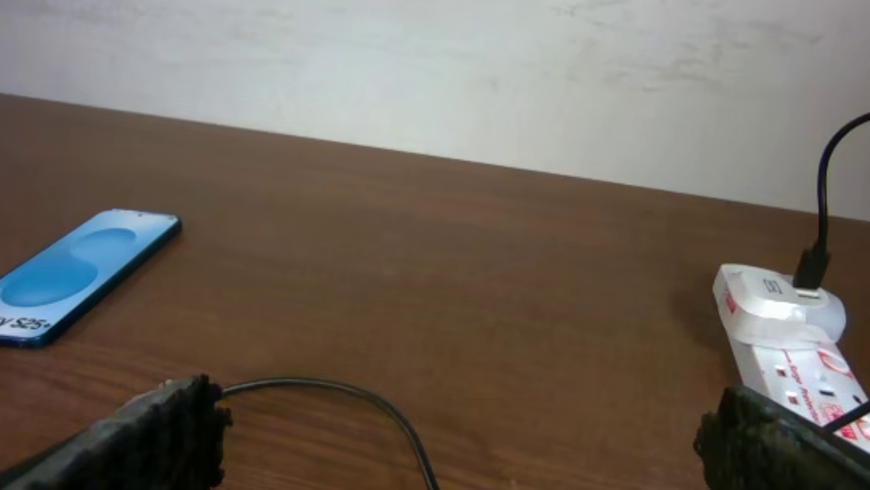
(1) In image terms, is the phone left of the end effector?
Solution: yes
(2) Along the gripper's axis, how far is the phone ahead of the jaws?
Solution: 20 cm
